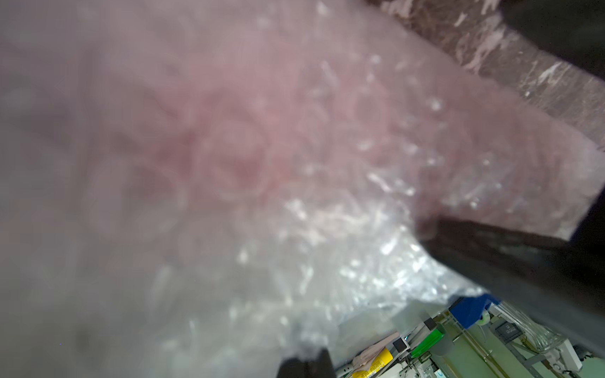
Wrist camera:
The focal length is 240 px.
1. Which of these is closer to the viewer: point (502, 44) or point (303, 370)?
point (303, 370)
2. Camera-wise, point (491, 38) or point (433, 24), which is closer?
point (433, 24)
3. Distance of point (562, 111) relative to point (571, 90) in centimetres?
~2.5 cm
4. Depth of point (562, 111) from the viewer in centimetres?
~21.9 cm
